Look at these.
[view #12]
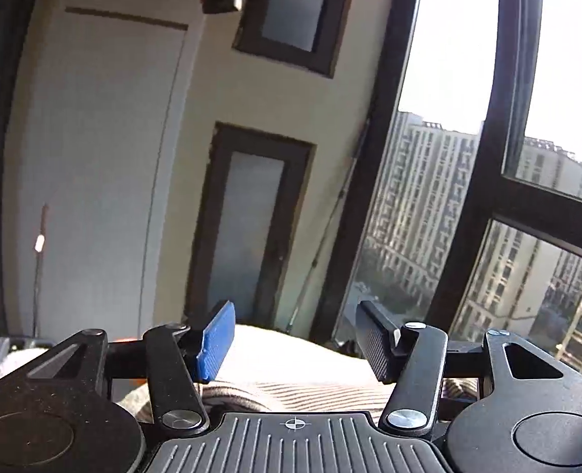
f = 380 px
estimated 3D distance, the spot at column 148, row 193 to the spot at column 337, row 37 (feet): 3.4
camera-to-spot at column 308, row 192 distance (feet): 5.5
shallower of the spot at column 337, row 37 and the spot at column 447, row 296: spot at column 447, row 296
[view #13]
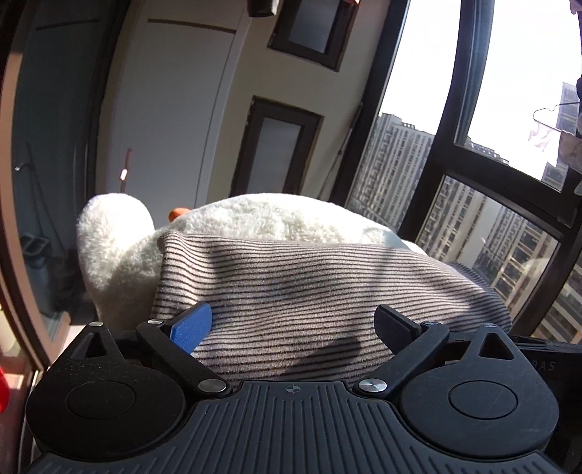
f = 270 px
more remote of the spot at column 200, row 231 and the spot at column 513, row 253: spot at column 513, row 253
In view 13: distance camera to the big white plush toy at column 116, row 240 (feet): 0.7
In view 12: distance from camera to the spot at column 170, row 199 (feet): 4.9
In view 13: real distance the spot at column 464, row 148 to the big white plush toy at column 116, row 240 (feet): 3.7
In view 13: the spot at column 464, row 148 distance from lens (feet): 2.8
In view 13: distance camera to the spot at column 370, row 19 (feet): 4.1
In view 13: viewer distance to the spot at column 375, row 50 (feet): 4.5
